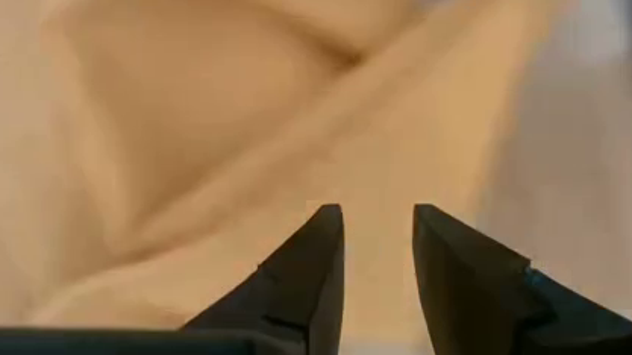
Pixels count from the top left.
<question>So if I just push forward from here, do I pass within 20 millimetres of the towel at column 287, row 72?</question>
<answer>nope</answer>
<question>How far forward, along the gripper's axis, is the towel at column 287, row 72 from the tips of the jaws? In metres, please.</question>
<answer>0.109 metres</answer>
